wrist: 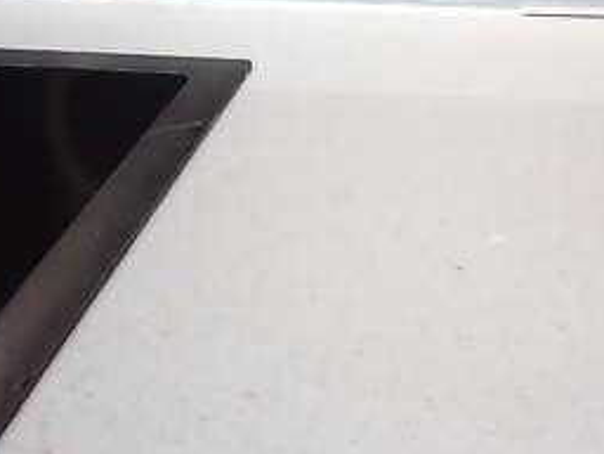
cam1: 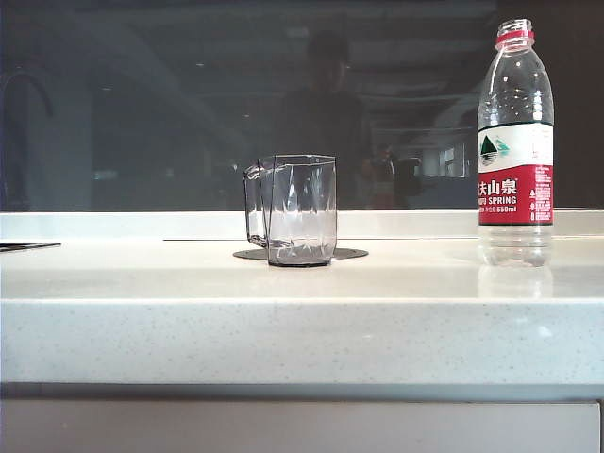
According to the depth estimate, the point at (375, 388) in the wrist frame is 0.302 meters from the camera.
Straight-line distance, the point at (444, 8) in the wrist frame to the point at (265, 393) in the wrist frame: 0.381 meters.
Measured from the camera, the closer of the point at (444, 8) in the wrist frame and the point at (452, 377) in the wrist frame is the point at (452, 377) in the wrist frame.
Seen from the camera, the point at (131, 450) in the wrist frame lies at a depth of 0.285 meters.
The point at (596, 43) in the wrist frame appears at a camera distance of 0.564 meters.
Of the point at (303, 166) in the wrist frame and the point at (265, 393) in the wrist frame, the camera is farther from the point at (303, 166) in the wrist frame.
